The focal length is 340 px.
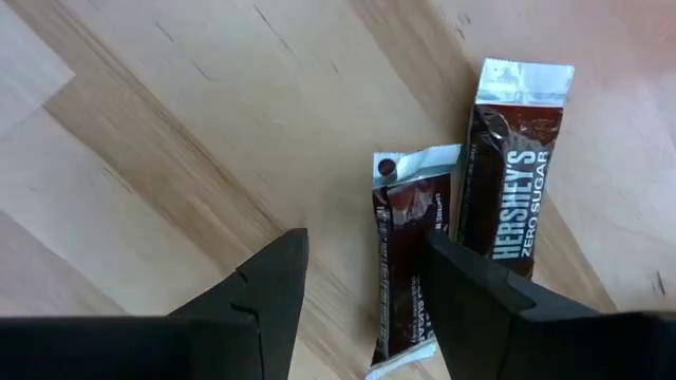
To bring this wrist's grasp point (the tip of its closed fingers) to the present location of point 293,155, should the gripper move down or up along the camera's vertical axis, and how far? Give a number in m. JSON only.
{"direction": "up", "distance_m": 0.028}

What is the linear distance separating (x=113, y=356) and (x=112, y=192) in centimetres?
7.5

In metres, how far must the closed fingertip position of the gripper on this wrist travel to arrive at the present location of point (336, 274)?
0.014

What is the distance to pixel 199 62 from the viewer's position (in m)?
0.089

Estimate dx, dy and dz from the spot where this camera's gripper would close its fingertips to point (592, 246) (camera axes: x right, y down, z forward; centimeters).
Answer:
(7.8, 0.2, 0.8)

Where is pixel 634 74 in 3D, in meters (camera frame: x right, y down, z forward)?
(0.090, -0.034, 0.103)

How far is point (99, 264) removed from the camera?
0.330 feet

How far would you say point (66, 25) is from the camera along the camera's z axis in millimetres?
84

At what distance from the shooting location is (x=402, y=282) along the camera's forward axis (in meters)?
0.103

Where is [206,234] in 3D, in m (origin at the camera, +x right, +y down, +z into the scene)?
(-0.038, 0.014, 0.102)

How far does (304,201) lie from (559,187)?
0.268ft

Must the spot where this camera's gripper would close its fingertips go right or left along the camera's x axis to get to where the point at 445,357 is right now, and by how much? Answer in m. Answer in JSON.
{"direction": "right", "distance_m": 0.017}

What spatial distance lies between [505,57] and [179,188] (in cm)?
10.0

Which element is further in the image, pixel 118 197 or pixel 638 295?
pixel 638 295

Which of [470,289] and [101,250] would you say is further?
[101,250]

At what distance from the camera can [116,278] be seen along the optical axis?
10.2cm

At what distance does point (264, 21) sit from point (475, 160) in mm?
70

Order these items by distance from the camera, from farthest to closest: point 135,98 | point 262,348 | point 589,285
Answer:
point 589,285 → point 135,98 → point 262,348

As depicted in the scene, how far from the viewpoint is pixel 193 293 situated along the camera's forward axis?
0.106 meters

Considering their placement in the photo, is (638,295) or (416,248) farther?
(638,295)

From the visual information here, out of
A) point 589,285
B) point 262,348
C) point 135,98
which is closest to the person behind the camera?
point 262,348

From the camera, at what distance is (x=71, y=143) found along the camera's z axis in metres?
0.091

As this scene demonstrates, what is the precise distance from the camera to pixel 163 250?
10.2cm

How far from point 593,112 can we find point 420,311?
0.081 meters

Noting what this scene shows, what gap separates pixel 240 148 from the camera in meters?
0.096

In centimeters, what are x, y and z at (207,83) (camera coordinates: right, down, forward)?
(-3.4, -2.7, 9.1)

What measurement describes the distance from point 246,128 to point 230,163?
11mm
